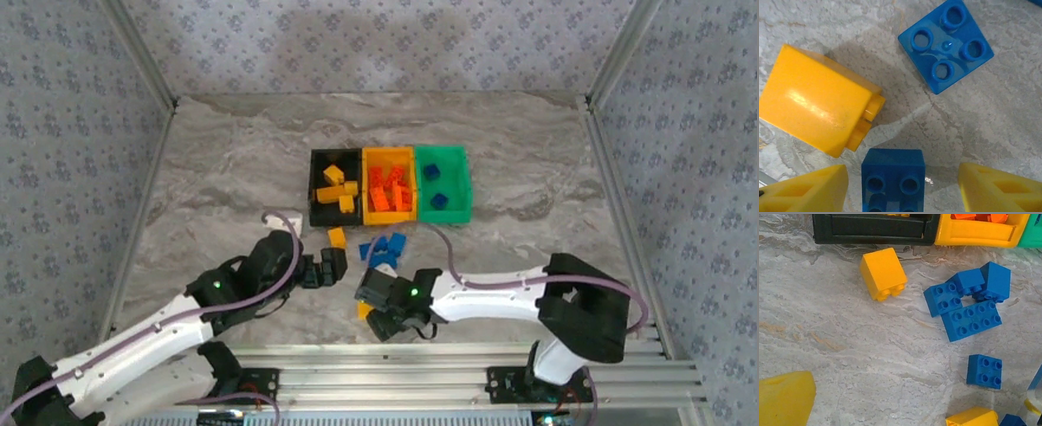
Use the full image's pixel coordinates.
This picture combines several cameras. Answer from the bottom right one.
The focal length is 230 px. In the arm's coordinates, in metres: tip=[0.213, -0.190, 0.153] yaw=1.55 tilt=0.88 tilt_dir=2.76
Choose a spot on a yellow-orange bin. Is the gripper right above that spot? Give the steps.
Yellow-orange bin: pixel (982, 230)
Going straight down, the gripper lands at: (870, 384)
Offset right in the picture: about 0.107 m
Offset up in the picture: about 0.169 m
Picture right, in the arm's axes = (cos(yaw), sin(yaw)) = (cos(1.55), sin(1.55)) = (0.021, 1.000)
Picture up, in the arm's axes = (-sin(yaw), cos(yaw)) = (-1.000, 0.021)
Move = offset right * picture right + offset up * picture up = 0.107 * (0.021, 1.000) + 0.169 * (-1.000, 0.021) = (-0.167, 0.111) m
New position = tip + move = (0.213, -0.190) + (-0.167, 0.111) = (0.046, -0.079) m
Length of the move = sqrt((-0.167)^2 + 0.111^2) = 0.201 m
Lined up (within 0.02 m)? 0.201 >= 0.02, so no
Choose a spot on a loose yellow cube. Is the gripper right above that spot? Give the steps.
Loose yellow cube: pixel (883, 273)
Going straight down, the gripper lands at: (870, 384)
Offset right in the picture: about -0.002 m
Offset up in the picture: about 0.099 m
Picture right, in the arm's axes = (cos(yaw), sin(yaw)) = (cos(1.55), sin(1.55)) = (0.021, 1.000)
Picture up, in the arm's axes = (-sin(yaw), cos(yaw)) = (-1.000, 0.021)
Move = offset right * picture right + offset up * picture up = -0.002 * (0.021, 1.000) + 0.099 * (-1.000, 0.021) = (-0.099, 0.000) m
New position = tip + move = (0.213, -0.190) + (-0.099, 0.000) = (0.114, -0.190) m
Length of the move = sqrt((-0.099)^2 + 0.000^2) = 0.099 m
Lined up (within 0.02 m)? 0.099 >= 0.02, so no
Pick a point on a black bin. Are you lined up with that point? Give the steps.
Black bin: pixel (871, 230)
Going straight down, the gripper lands at: (870, 384)
Offset right in the picture: about -0.018 m
Offset up in the picture: about 0.140 m
Picture right, in the arm's axes = (cos(yaw), sin(yaw)) = (cos(1.55), sin(1.55)) = (0.021, 1.000)
Picture up, in the arm's axes = (-sin(yaw), cos(yaw)) = (-1.000, 0.021)
Move = offset right * picture right + offset up * picture up = -0.018 * (0.021, 1.000) + 0.140 * (-1.000, 0.021) = (-0.140, -0.015) m
New position = tip + move = (0.213, -0.190) + (-0.140, -0.015) = (0.073, -0.205) m
Length of the move = sqrt((-0.140)^2 + (-0.015)^2) = 0.141 m
Lined up (within 0.02 m)? 0.141 >= 0.02, so no
